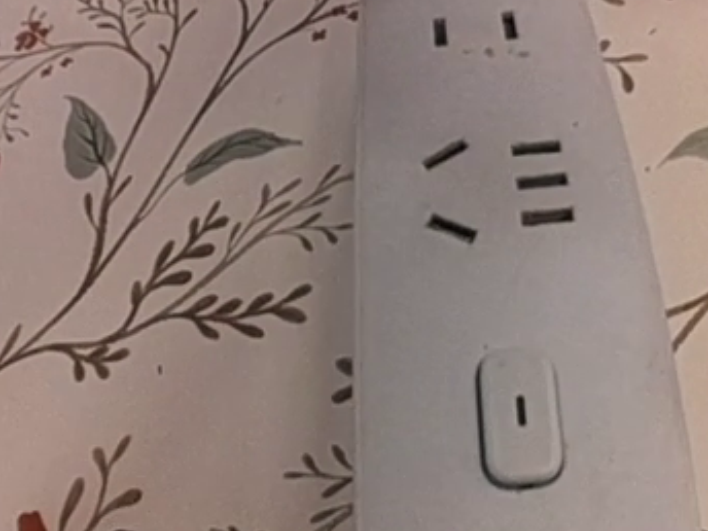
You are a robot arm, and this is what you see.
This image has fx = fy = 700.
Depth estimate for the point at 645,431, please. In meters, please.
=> About 0.080 m
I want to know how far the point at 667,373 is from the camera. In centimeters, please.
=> About 8.3 cm
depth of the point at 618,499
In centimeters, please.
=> About 7.7 cm
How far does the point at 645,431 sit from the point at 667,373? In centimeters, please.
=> About 0.8 cm
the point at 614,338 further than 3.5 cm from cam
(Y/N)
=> Y
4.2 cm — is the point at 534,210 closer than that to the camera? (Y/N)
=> N
